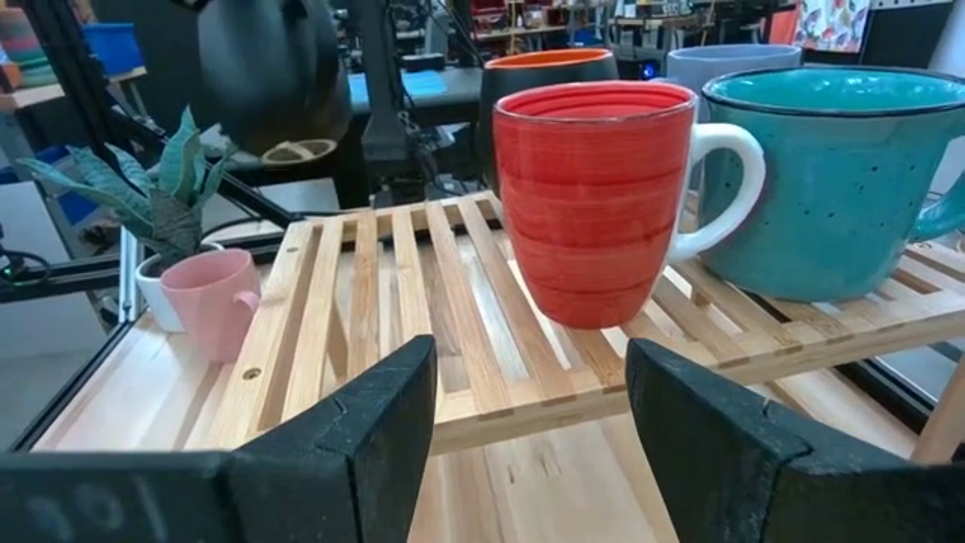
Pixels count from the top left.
### In image terms, is the teal mug near 852,127 left of the end effector?
no

### How should I move — left/right, up/down — so the gripper aims at the handle near 712,136? Round it.
right by 9 cm, up by 4 cm

### The red mug near 600,142 sideways from the fingers: how far? Round it.
right by 3 cm

### Before grasping, in my camera's picture, do I need to go up or down to point straight at the teal mug near 852,127?
up

### How far must the jaws travel forward to reach the level of the teal mug near 852,127? Round it.
11 cm

### How much does the wrist need to advance for the fingertips to be even with the red mug near 600,142? Round it.
10 cm

